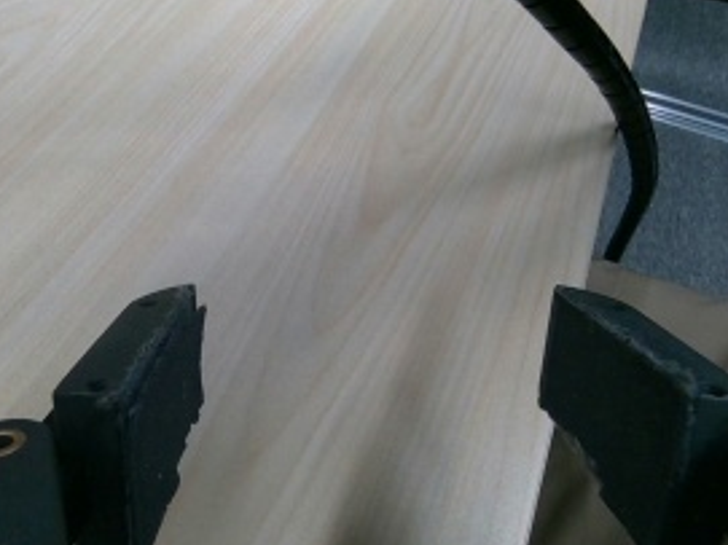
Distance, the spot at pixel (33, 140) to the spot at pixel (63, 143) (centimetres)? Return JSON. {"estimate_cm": 1.1}
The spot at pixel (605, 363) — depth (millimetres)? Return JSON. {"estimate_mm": 88}
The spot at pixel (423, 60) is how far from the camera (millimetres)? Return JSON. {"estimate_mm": 243}
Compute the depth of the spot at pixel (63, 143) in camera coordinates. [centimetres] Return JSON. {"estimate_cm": 19.9}
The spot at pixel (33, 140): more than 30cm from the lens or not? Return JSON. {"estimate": false}
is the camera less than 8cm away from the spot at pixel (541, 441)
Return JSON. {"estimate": false}
